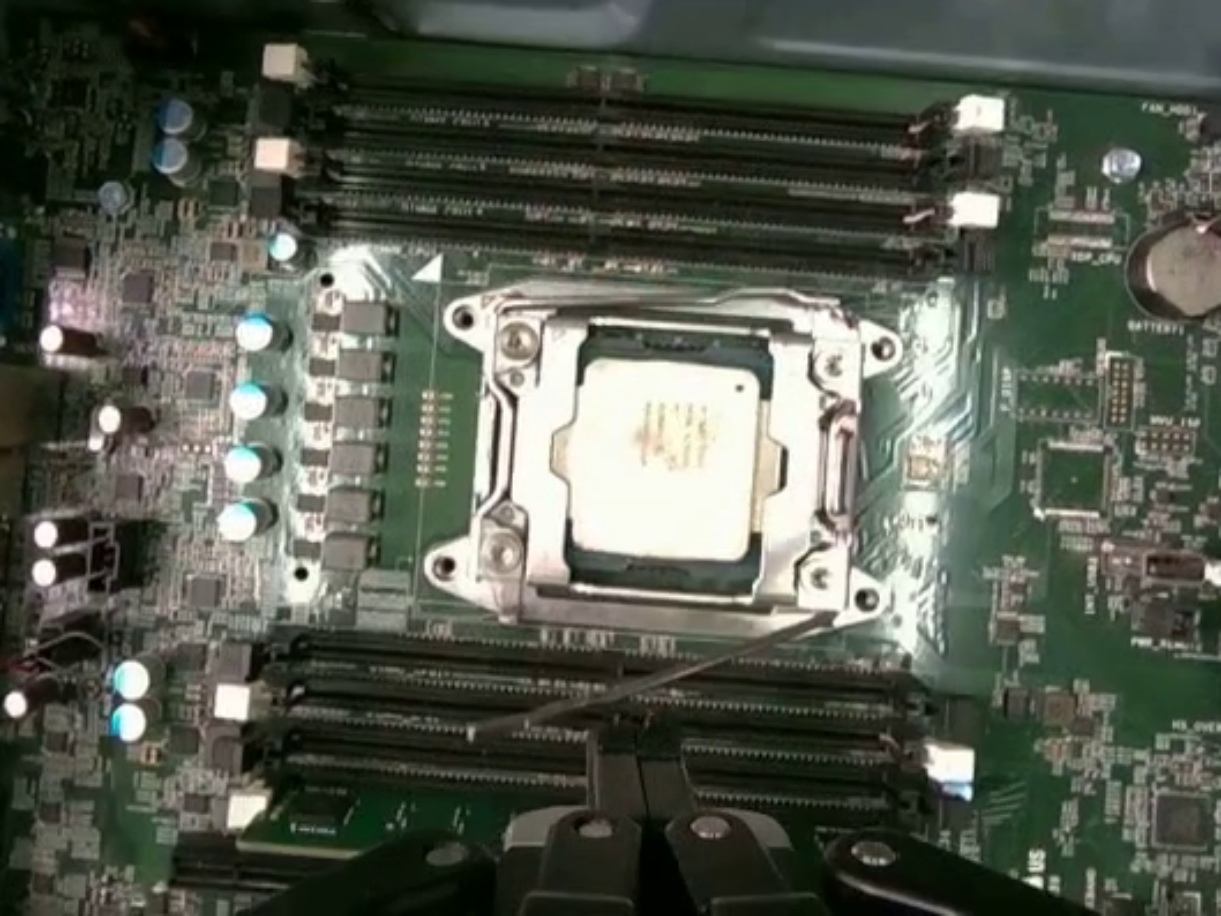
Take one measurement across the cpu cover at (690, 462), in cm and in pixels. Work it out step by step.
Real size ≈ 8.2 cm
Edge pixels: (478, 454), (856, 469)
Size in the image = √((856 - 478)² + (469 - 454)²) = 378 px
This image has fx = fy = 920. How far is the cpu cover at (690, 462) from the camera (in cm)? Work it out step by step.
Depth = focal length × real size / size in the image = 920 × 8.2 / 378 = 20.0 cm
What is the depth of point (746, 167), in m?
0.20
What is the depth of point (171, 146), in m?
0.20
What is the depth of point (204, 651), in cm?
20.3
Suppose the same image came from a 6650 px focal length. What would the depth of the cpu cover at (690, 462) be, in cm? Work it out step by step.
Depth = focal length × real size / size in the image = 6650 × 8.2 / 378 = 144.3 cm
